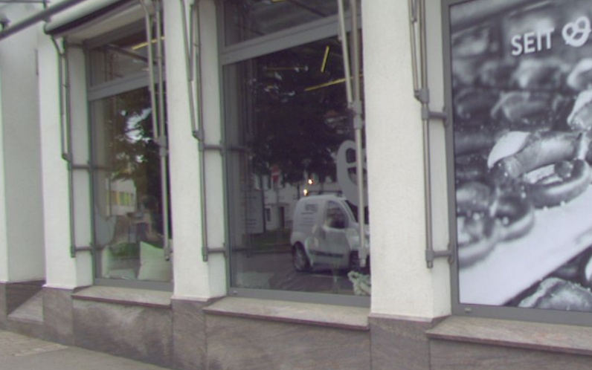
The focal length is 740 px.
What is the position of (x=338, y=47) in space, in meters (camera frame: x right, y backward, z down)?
(0.27, -4.59, -0.81)

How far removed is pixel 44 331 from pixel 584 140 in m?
6.34

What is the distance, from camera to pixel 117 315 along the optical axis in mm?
7053

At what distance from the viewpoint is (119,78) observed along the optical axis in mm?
8287

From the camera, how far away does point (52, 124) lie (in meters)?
8.20

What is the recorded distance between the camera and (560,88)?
3.73m

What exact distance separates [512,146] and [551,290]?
2.60 ft

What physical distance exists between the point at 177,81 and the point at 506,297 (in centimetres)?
341

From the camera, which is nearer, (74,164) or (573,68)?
(573,68)

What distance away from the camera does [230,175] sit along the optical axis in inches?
243

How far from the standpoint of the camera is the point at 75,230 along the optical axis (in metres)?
7.99

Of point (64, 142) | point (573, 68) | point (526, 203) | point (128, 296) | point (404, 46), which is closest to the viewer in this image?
point (573, 68)

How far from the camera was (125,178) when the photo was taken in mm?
8265

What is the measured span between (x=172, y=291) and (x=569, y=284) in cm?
365

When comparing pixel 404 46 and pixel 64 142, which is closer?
pixel 404 46

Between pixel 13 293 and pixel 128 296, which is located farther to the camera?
pixel 13 293

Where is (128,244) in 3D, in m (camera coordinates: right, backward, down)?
(-1.53, -7.42, 0.55)

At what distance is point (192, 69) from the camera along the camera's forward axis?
20.0 feet

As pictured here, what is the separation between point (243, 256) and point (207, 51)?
5.30 ft

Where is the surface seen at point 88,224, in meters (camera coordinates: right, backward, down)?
(-2.02, -8.05, 0.39)

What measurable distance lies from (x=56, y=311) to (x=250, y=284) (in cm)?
286

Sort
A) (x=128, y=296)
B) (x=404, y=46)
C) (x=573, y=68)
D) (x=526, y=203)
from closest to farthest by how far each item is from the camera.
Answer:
(x=573, y=68)
(x=526, y=203)
(x=404, y=46)
(x=128, y=296)

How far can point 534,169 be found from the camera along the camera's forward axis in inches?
151
